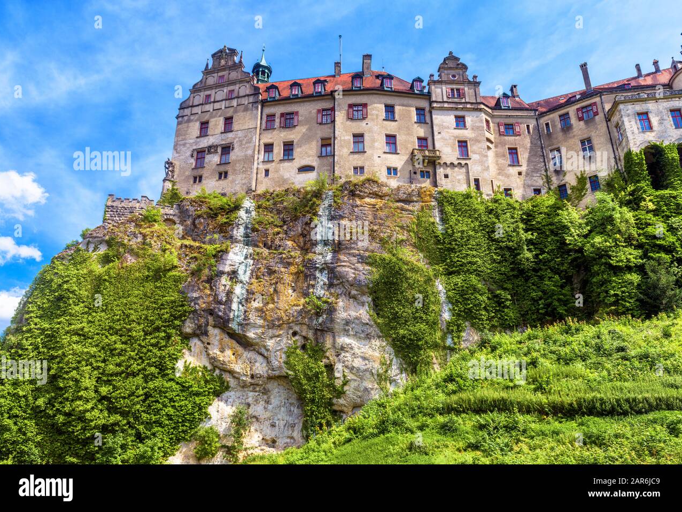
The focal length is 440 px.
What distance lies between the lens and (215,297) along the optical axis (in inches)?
1105

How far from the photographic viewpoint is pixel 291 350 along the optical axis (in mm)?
26708

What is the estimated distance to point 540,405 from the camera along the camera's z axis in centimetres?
1789

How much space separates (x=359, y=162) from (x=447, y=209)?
9.77 m

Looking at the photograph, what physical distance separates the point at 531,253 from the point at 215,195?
77.2ft

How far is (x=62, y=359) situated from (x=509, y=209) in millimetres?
30086

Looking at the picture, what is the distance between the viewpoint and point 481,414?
61.8 ft

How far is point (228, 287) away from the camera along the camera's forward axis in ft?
93.1

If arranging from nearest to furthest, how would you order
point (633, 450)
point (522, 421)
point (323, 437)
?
point (633, 450) → point (522, 421) → point (323, 437)

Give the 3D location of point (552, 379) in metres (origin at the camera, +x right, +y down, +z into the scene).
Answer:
(9.46, 5.51, 19.74)

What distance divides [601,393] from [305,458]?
43.6 feet

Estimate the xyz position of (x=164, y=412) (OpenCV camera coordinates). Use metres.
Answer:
(-9.90, 8.75, 24.70)

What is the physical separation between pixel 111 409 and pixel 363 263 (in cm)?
1663

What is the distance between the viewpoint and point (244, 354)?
27.4 meters

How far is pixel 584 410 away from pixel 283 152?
3075cm

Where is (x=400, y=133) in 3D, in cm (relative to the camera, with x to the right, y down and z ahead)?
(528, -1085, 3911)

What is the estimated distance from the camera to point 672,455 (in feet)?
41.9

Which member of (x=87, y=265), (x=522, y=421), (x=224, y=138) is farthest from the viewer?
(x=224, y=138)

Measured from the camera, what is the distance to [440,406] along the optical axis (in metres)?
20.5

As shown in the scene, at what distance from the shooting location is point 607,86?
43.6 metres

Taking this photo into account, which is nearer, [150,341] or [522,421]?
[522,421]

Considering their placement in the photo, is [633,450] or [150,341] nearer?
[633,450]

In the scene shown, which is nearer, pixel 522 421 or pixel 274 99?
pixel 522 421
